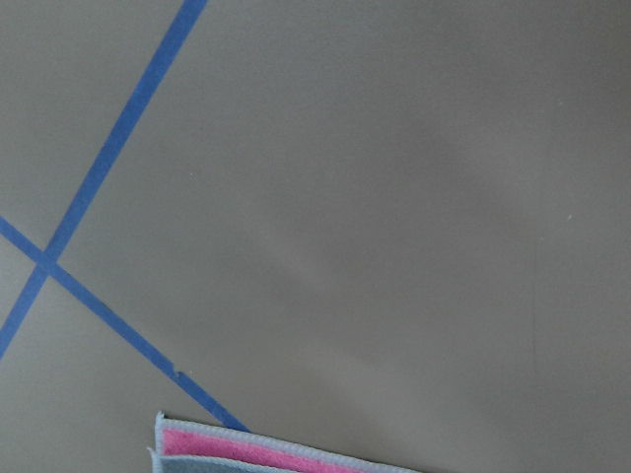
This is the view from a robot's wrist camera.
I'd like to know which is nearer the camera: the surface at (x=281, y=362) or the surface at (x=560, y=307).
The surface at (x=560, y=307)
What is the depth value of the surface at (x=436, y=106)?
21.0 centimetres
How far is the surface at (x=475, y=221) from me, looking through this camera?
21.8 centimetres
